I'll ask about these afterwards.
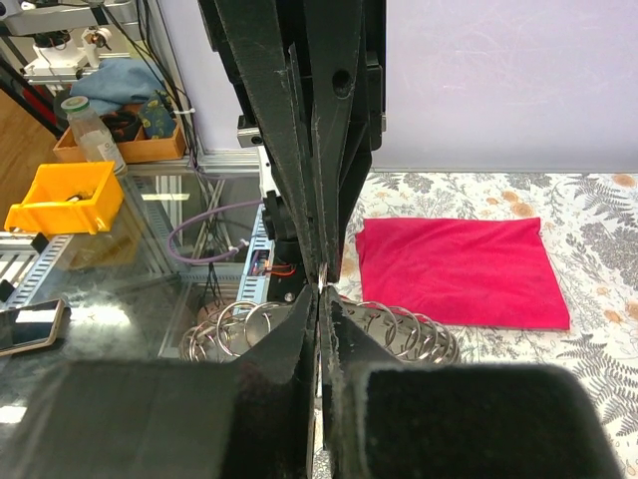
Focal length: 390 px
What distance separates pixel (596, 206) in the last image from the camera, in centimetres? 71.2 centimetres.
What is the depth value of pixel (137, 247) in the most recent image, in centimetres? 68.8 centimetres.
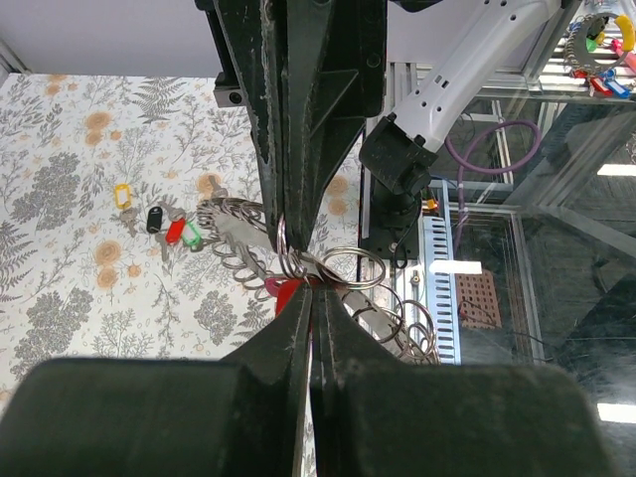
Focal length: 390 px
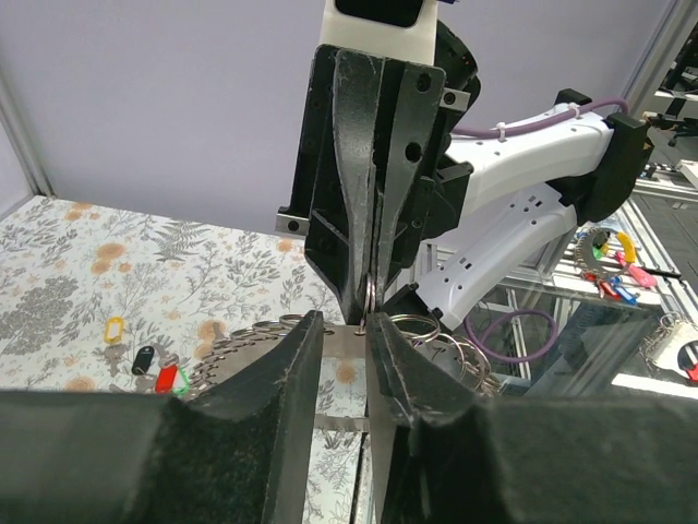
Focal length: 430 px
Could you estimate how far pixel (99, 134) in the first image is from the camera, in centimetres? 75.0 centimetres.
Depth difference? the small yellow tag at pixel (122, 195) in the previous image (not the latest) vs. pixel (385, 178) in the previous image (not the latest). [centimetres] 13.7 centimetres.
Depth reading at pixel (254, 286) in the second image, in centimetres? 53.6 centimetres.
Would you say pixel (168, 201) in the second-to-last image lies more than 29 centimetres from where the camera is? Yep.
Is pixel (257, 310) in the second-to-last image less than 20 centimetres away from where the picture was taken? Nope.
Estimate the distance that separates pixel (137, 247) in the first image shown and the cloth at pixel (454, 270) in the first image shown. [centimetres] 54.0 centimetres.
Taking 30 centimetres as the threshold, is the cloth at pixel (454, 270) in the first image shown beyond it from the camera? Yep.
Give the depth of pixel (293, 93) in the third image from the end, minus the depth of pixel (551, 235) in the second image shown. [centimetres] -41.6 centimetres.
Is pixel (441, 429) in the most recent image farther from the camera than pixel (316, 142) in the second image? Nope.
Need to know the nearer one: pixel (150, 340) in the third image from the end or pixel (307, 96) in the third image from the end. Pixel (307, 96) in the third image from the end.
